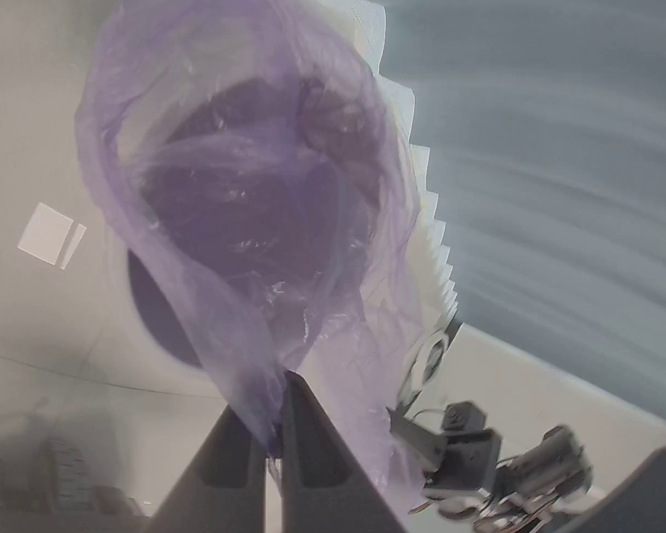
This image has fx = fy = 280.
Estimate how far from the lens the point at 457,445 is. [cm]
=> 19 cm.
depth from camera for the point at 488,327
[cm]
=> About 182 cm from the camera.
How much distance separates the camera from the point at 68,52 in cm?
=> Approximately 15 cm.
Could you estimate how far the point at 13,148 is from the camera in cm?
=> Approximately 15 cm.
